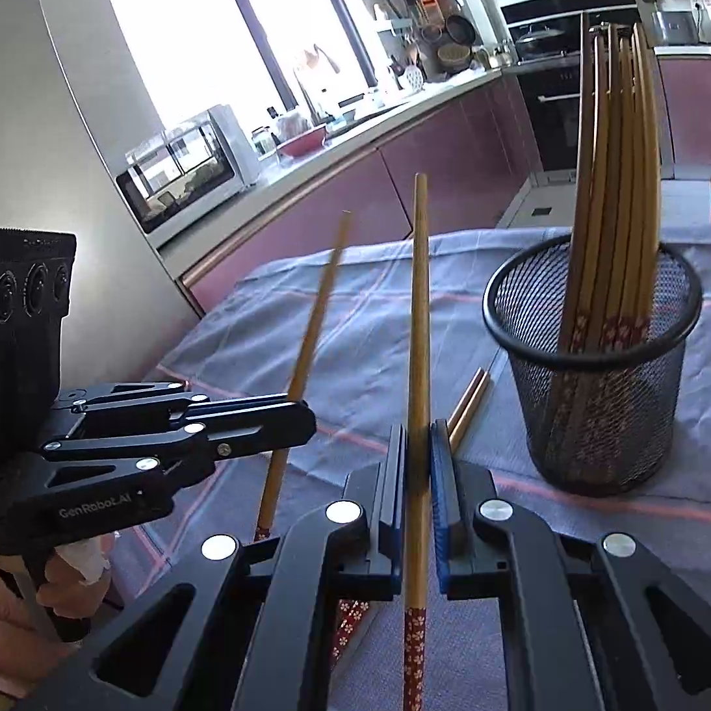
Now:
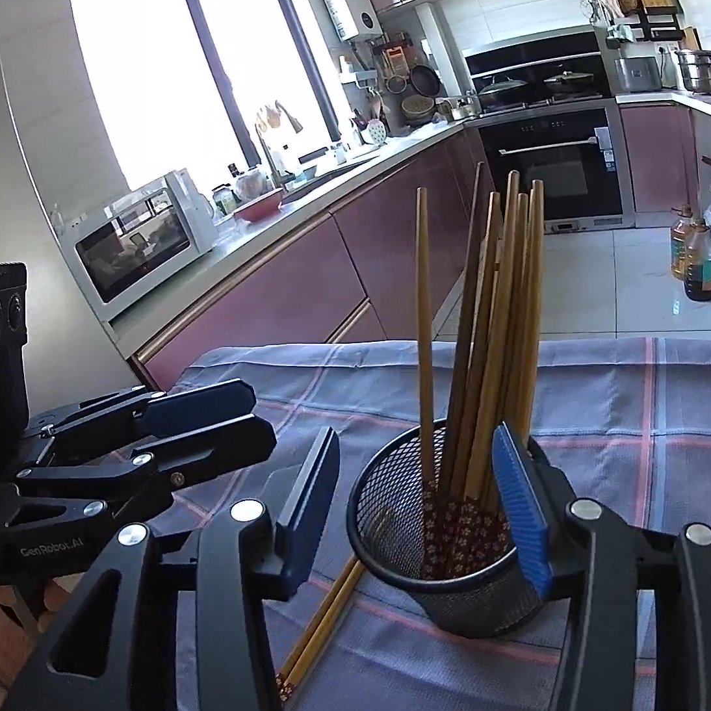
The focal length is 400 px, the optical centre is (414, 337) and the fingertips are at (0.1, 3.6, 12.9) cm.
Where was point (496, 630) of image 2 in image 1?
[623, 483]
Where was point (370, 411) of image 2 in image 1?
[451, 290]
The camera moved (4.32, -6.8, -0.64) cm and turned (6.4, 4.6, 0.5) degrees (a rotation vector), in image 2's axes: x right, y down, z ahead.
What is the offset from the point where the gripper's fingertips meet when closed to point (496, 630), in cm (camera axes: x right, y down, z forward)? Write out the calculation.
Match in image 1: (623, 483)
Lens distortion: too large to triangulate
Depth ~ 16.2 cm
Right of the camera ~ 4.2 cm
Down from the camera ~ 15.1 cm
From the fingertips = (right, down, depth) - fingertips = (4.2, 15.1, 16.2) - (0.1, 3.6, 12.9) = (4.1, 11.5, 3.3) cm
Between the fingers? no
